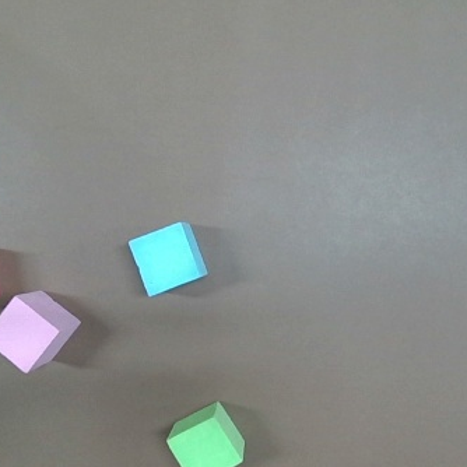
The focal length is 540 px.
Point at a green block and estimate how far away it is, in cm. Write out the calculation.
Location: (206, 441)
Edges: (176, 460), (236, 428)
Size in pixels = sqrt((236 - 176)^2 + (460 - 428)^2) = 68 px
True size ≈ 7.4 cm
Depth = focal length * true size / size in pixels = 540 * 7.4 / 68 = 58.8 cm
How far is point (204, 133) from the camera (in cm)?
60.3
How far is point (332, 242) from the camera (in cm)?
61.3
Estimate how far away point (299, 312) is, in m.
0.62
